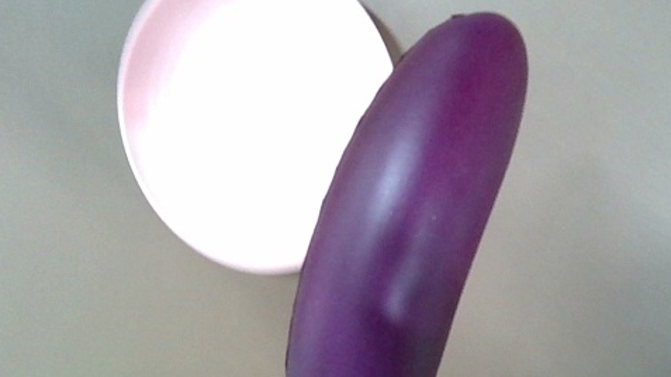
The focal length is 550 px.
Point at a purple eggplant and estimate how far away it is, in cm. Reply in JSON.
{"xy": [419, 173], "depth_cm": 11.0}
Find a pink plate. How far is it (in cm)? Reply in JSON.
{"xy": [253, 59], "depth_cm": 35.7}
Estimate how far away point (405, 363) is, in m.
0.121
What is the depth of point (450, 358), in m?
0.371
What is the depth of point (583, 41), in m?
0.310
